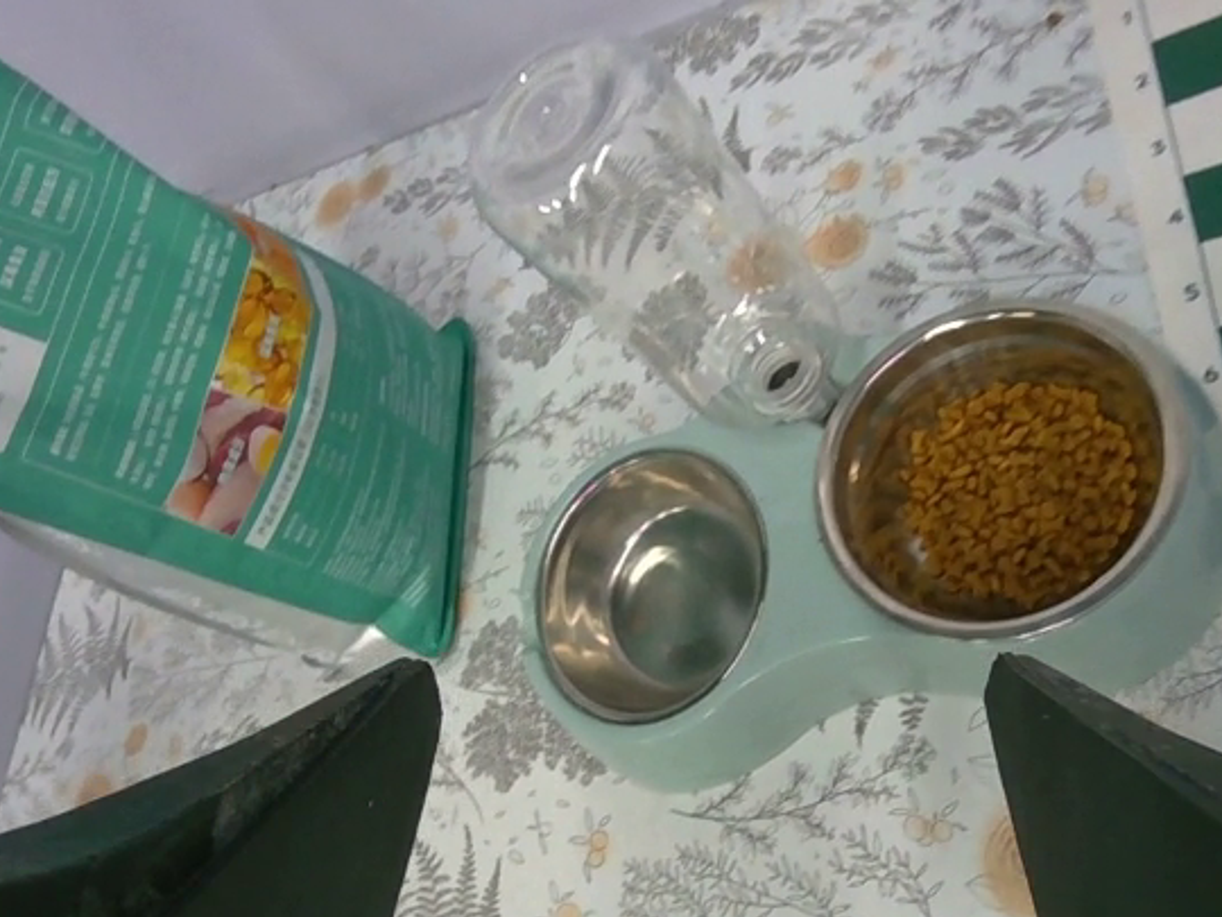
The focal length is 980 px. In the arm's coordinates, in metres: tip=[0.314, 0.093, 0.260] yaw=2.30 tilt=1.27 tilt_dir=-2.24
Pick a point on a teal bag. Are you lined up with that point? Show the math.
Teal bag: pixel (64, 356)
Where the gripper would land if lowered straight down: (1059, 814)
Error right in the picture: about -0.313 m
Error up in the picture: about 0.171 m
Picture right, in the arm's axes = (cos(yaw), sin(yaw)) = (cos(2.30), sin(2.30)) = (-0.666, 0.746)
Picture up, in the arm's axes = (-sin(yaw), cos(yaw)) = (-0.746, -0.666)
Move = error right * picture right + error up * picture up = -0.313 * (-0.666, 0.746) + 0.171 * (-0.746, -0.666) = (0.081, -0.347) m
New position = tip + move = (0.314, 0.093) + (0.081, -0.347) = (0.395, -0.254) m
Distance to move = sqrt(0.081^2 + (-0.347)^2) = 0.356 m
Lined up (within 0.02 m)? 0.356 >= 0.02, so no
